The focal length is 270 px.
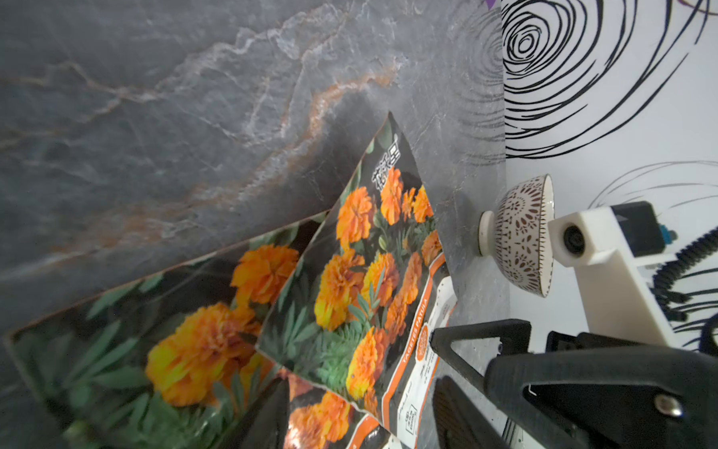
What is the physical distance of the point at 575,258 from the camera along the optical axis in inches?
6.80

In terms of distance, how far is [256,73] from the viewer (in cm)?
9.7

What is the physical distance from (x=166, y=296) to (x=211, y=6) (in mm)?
83

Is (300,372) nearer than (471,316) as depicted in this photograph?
Yes

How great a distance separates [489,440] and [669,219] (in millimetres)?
446

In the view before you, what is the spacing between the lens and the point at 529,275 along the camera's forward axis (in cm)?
23.8

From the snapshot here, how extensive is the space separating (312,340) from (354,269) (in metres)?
0.030

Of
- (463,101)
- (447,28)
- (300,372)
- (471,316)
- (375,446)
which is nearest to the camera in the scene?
(300,372)

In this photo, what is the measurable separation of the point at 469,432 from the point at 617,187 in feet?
1.430

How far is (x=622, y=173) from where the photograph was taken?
1.138 ft

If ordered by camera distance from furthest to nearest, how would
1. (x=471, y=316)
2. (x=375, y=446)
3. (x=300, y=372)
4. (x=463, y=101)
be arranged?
(x=471, y=316)
(x=463, y=101)
(x=375, y=446)
(x=300, y=372)

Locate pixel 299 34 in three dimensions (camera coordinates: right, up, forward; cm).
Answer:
(-2.4, 7.2, 11.1)

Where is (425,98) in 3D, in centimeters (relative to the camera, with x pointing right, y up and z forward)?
(4.7, 8.4, 19.3)

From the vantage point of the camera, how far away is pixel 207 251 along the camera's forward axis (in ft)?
0.277

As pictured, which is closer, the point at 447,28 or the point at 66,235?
the point at 66,235

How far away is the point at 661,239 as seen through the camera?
15.5 centimetres

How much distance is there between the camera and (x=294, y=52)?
0.109 metres

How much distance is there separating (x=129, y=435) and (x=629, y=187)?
1.652ft

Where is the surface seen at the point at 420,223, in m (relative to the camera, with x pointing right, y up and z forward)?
(0.036, 0.000, 0.158)

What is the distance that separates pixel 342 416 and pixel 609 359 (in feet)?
0.377

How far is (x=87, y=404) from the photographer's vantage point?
2.50 inches

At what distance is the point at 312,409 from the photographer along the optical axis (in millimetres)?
110
